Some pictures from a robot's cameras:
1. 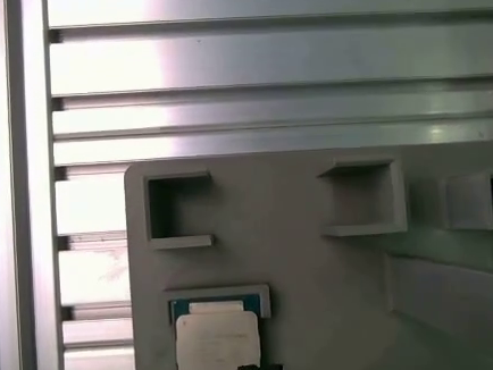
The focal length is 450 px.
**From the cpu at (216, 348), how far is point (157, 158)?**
approx. 11.0 centimeters

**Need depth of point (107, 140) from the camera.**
approx. 25.7 centimeters

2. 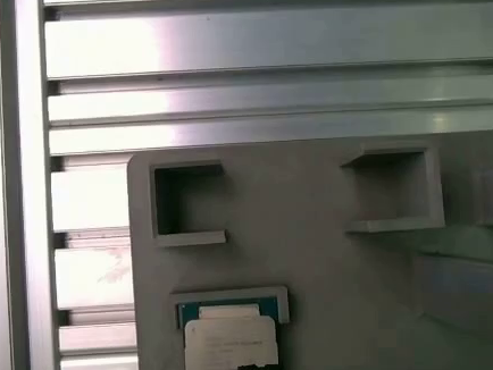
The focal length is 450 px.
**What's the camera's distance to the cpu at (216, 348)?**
approx. 20.6 centimeters

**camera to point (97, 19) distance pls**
approx. 23.8 centimeters

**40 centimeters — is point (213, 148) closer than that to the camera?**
yep

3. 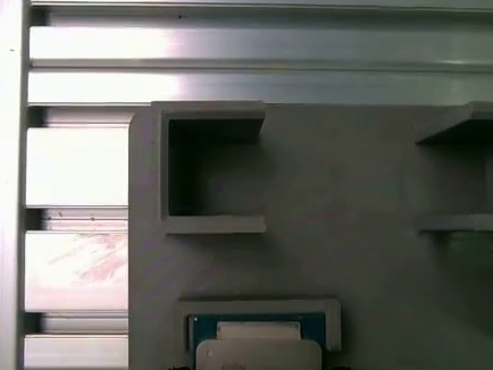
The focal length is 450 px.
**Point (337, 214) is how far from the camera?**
approx. 17.0 centimeters

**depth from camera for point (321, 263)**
approx. 16.8 centimeters

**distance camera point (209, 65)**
approx. 17.9 centimeters

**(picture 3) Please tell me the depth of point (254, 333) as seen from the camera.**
approx. 15.1 centimeters

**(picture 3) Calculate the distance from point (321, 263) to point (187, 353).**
approx. 5.8 centimeters

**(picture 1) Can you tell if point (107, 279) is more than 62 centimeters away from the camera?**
nope

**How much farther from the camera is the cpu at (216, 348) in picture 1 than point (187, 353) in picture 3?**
7.7 centimeters

